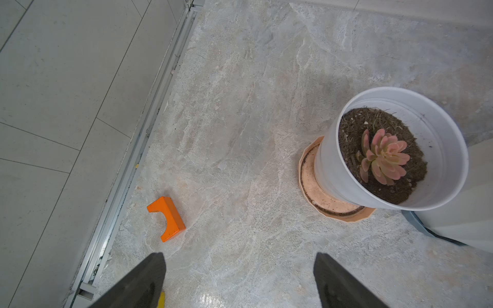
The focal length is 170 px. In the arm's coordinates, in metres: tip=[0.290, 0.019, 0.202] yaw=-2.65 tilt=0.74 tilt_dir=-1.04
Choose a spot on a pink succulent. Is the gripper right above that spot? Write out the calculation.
Pink succulent: at (384, 156)
Where the gripper would land: (244, 228)
Offset right in the picture ~ 0.164 m
Offset up in the picture ~ 0.080 m
Picture right, in the arm's axes = (cos(yaw), sin(yaw)) = (cos(-2.65), sin(-2.65)) = (-0.882, -0.472)
Picture up, in the arm's axes = (-sin(yaw), cos(yaw)) = (0.472, -0.882)
Move = offset right * picture right + offset up * picture up = 0.164 * (-0.882, -0.472) + 0.080 * (0.472, -0.882) = (-0.107, -0.148) m
New position = tip + move = (0.290, 0.019) + (-0.107, -0.148) = (0.183, -0.129) m
Distance to move = sqrt((-0.107)**2 + (-0.148)**2) = 0.183 m
Lined up (within 0.02 m)? 0.183 >= 0.02, so no
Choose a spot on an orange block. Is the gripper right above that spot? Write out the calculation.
Orange block: at (163, 205)
Where the gripper would land: (244, 228)
Offset right in the picture ~ -0.125 m
Offset up in the picture ~ 0.033 m
Picture right, in the arm's axes = (cos(yaw), sin(yaw)) = (cos(-2.65), sin(-2.65)) = (-0.882, -0.472)
Picture up, in the arm's axes = (-sin(yaw), cos(yaw)) = (0.472, -0.882)
Move = offset right * picture right + offset up * picture up = -0.125 * (-0.882, -0.472) + 0.033 * (0.472, -0.882) = (0.126, 0.030) m
New position = tip + move = (0.290, 0.019) + (0.126, 0.030) = (0.416, 0.049) m
Distance to move = sqrt(0.126**2 + 0.030**2) = 0.130 m
Lined up (within 0.02 m)? 0.130 >= 0.02, so no
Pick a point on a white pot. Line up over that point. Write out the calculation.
White pot: at (434, 128)
Where the gripper would land: (244, 228)
Offset right in the picture ~ 0.222 m
Offset up in the picture ~ 0.109 m
Picture right, in the arm's axes = (cos(yaw), sin(yaw)) = (cos(-2.65), sin(-2.65)) = (-0.882, -0.472)
Picture up, in the arm's axes = (-sin(yaw), cos(yaw)) = (0.472, -0.882)
Move = offset right * picture right + offset up * picture up = 0.222 * (-0.882, -0.472) + 0.109 * (0.472, -0.882) = (-0.144, -0.201) m
New position = tip + move = (0.290, 0.019) + (-0.144, -0.201) = (0.146, -0.182) m
Distance to move = sqrt((-0.144)**2 + (-0.201)**2) = 0.247 m
Lined up already (within 0.02 m)? 0.247 >= 0.02, so no
